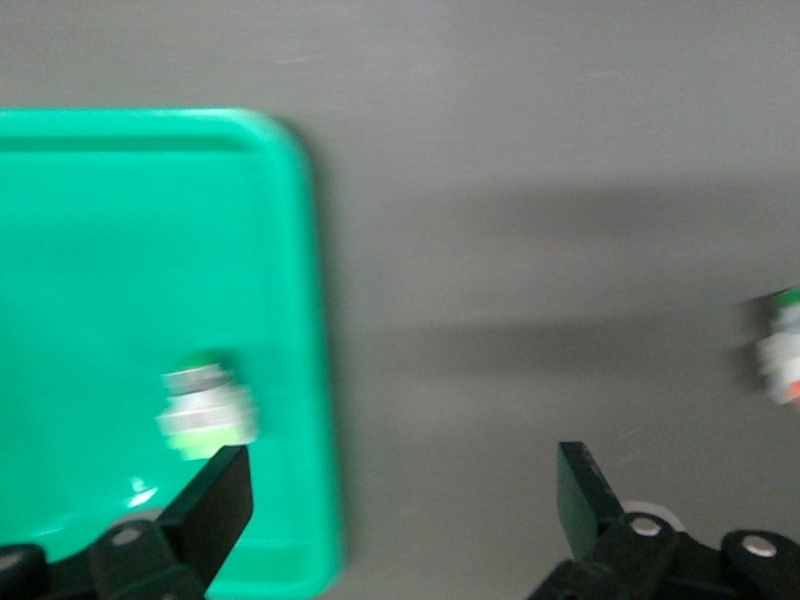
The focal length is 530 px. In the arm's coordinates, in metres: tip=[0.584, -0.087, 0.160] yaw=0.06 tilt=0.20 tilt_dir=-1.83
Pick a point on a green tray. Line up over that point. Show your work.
Green tray: pixel (158, 226)
Going straight down, the gripper lands at: (439, 305)
Error right in the picture ≈ -0.169 m
Error up in the picture ≈ 0.051 m
Picture right, in the arm's axes = (cos(yaw), sin(yaw)) = (cos(0.06), sin(0.06)) = (0.998, 0.060)
Picture up, in the arm's axes = (-sin(yaw), cos(yaw)) = (-0.060, 0.998)
Move = error right × picture right + error up × picture up = -0.169 × (0.998, 0.060) + 0.051 × (-0.060, 0.998) = (-0.172, 0.041) m
Target = tip + move = (0.584, -0.087) + (-0.172, 0.041) = (0.412, -0.046) m
Length of the move = √((-0.172)² + 0.041²) = 0.177 m
Lined up before the move (within 0.02 m)? 0.177 ≥ 0.02, so no
